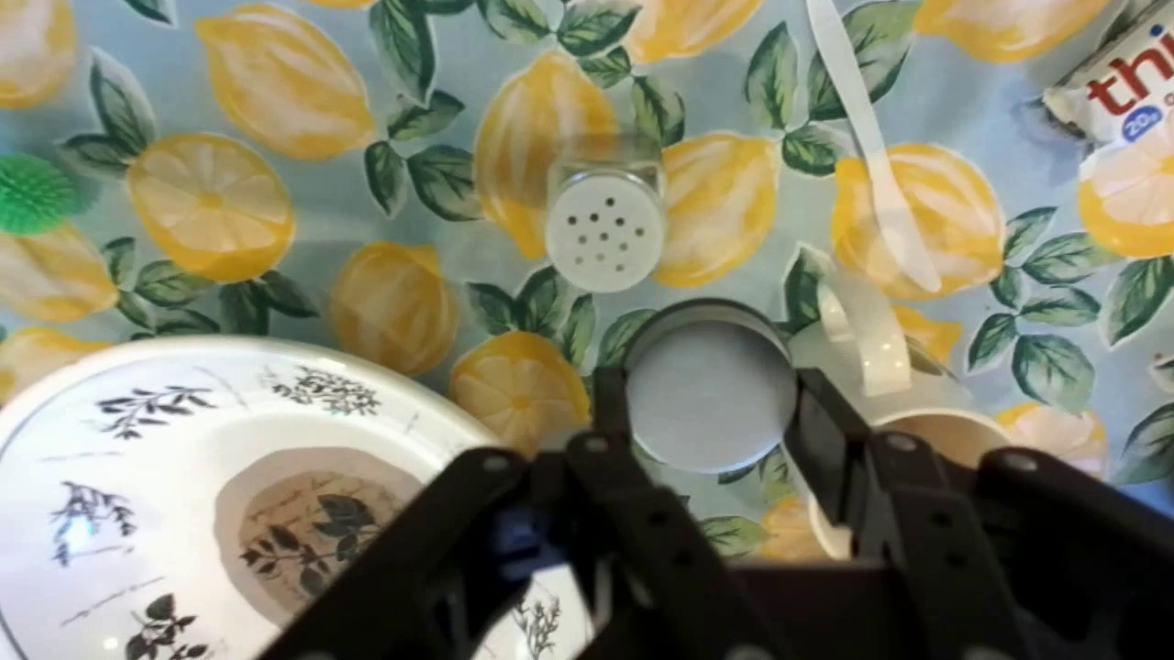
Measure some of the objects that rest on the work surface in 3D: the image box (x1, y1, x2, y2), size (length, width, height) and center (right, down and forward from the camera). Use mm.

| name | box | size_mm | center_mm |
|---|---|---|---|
| salt shaker | [545, 135, 667, 292] | [41, 40, 105] | [9, -53, 267] |

